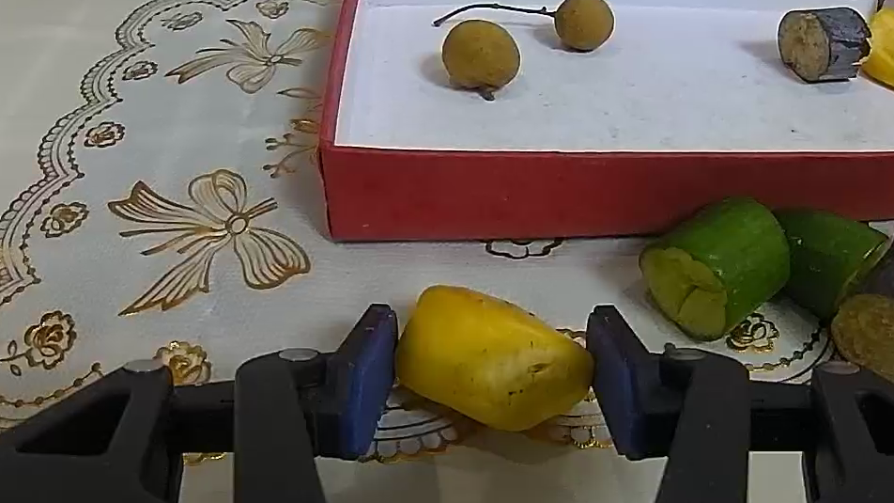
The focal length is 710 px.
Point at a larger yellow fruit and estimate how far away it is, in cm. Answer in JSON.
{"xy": [469, 352], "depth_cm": 14.0}
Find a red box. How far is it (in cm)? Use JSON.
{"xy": [385, 191], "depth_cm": 20.0}
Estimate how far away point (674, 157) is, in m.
0.198
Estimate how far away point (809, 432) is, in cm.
9.0
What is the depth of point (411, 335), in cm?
14.5
